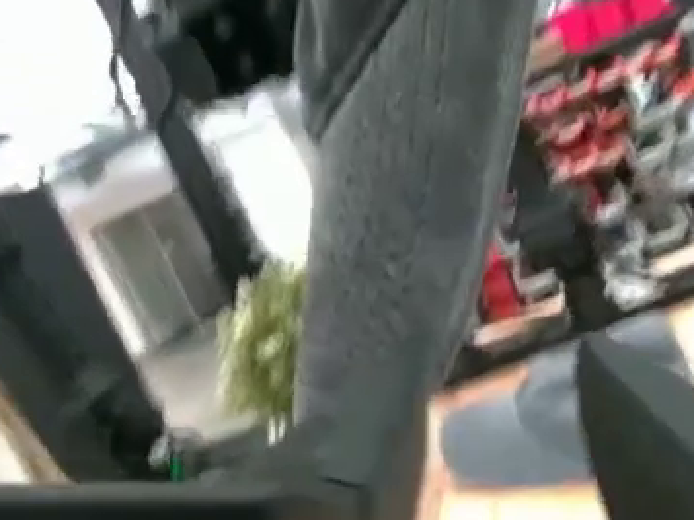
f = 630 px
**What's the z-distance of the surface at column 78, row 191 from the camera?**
Approx. 197.6 in

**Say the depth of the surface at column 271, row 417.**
Approx. 23.6 in

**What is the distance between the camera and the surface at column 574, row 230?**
Approx. 25.7 in

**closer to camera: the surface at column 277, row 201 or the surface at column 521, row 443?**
The surface at column 521, row 443

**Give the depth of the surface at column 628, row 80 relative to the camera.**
Approx. 78.6 in

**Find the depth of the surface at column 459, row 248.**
Approx. 4.2 in

